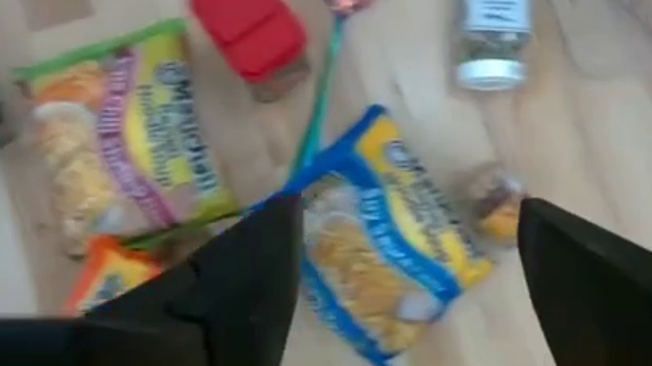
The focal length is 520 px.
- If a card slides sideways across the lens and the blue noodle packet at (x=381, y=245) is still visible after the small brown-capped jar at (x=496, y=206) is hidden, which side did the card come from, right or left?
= right
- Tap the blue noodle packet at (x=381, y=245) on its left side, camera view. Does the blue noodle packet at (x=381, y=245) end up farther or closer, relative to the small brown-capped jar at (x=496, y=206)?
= closer
